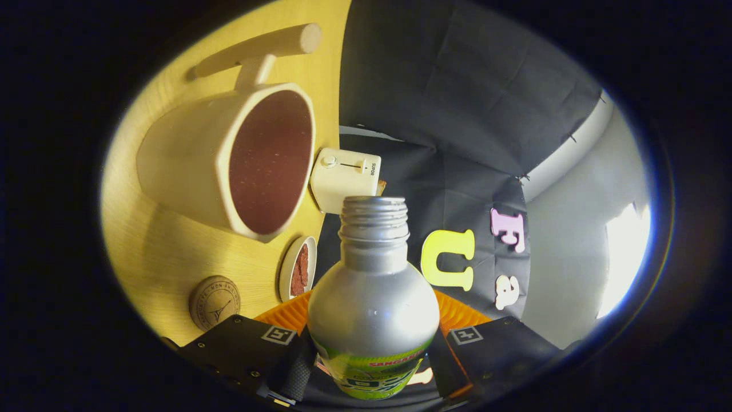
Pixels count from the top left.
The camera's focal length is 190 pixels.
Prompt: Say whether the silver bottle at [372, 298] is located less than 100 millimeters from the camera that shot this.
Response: yes

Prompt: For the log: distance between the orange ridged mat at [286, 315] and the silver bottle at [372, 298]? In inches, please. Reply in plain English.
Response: The vector from the orange ridged mat at [286, 315] to the silver bottle at [372, 298] has a length of 2.3 inches.

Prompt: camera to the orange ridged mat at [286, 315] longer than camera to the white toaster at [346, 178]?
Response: no

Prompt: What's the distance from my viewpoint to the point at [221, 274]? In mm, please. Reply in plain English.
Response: The distance from the camera to the point at [221, 274] is 167 millimeters.

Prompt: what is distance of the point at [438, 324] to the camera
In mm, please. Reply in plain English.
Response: The z-distance from the camera to the point at [438, 324] is 77 millimeters.

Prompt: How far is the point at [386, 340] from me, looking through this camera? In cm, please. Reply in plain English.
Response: The camera sees the point at [386, 340] at a depth of 6.1 centimeters.

